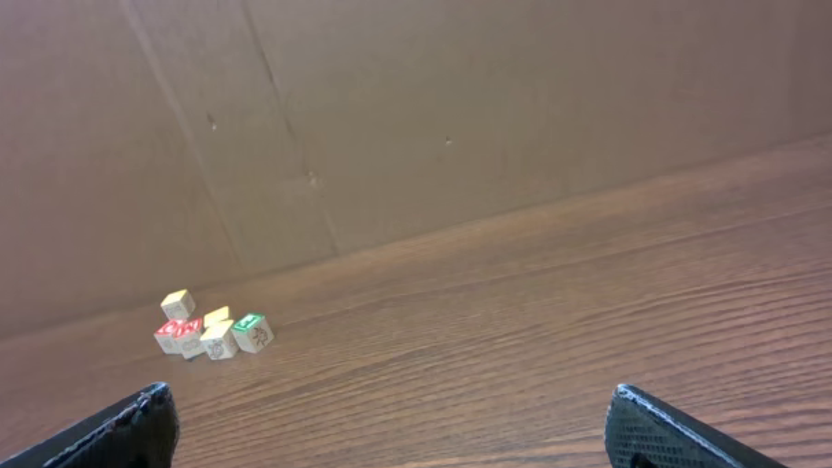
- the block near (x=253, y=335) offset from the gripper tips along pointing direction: 13 inches
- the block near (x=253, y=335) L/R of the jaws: left
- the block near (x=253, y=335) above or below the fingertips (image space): above
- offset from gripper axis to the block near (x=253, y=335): left by 6 inches; down by 9 inches
